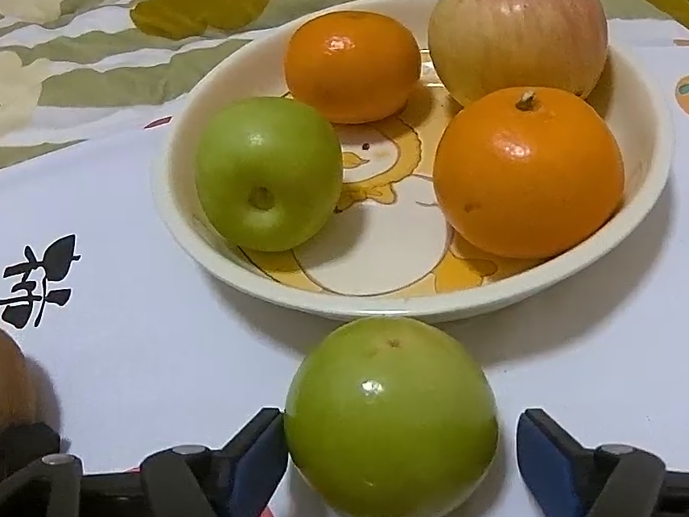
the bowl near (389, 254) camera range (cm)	21
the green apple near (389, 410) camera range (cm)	12
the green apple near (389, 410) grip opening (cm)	5
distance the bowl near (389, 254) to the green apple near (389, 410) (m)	0.10
